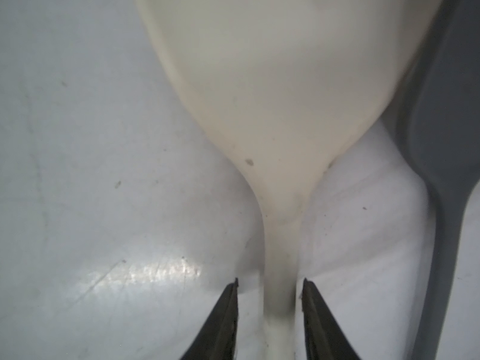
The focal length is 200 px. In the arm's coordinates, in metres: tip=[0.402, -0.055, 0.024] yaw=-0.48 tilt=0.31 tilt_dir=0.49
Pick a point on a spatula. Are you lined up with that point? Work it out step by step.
Spatula: pixel (283, 73)
Spot straight below the gripper: (269, 294)
Gap right in the image ≈ 0.001 m
Gap up in the image ≈ 0.086 m
Image right, in the arm's axes = (cos(yaw), sin(yaw)) = (cos(-0.48), sin(-0.48)) = (0.887, -0.462)
Image up, in the arm's axes = (-sin(yaw), cos(yaw)) = (0.462, 0.887)
Move = gap right × image right + gap up × image up = 0.001 × (0.887, -0.462) + 0.086 × (0.462, 0.887) = (0.041, 0.076) m
Target = tip + move = (0.402, -0.055) + (0.041, 0.076) = (0.443, 0.021) m
Distance to move = √(0.041² + 0.076²) = 0.086 m
Lined up (within 0.02 m)? 0.086 ≥ 0.02, so no
